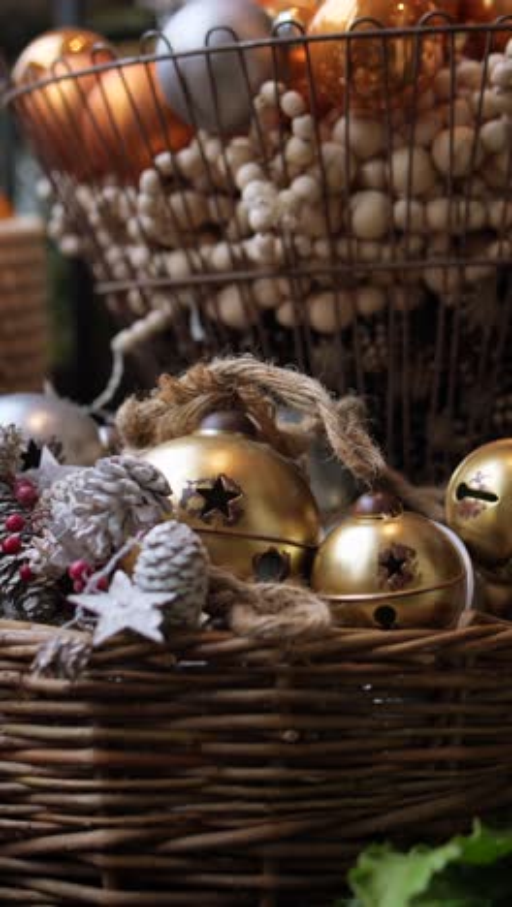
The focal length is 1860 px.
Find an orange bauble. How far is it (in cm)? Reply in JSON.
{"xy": [59, 93], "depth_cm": 108.6}
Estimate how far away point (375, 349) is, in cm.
101.3
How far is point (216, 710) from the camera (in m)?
0.770
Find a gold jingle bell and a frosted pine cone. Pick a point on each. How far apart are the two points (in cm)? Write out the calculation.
Gold jingle bell: pixel (241, 499), depth ≈ 84.0 cm
Frosted pine cone: pixel (107, 506), depth ≈ 79.9 cm
Gap across the image ≈ 5.7 cm
Depth gap = 84.0 − 79.9 = 4.1 cm
Straight-line distance = √(gap across the image² + depth gap²) = √(5.7² + 4.1²) = 7.0 cm
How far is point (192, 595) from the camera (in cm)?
76.0
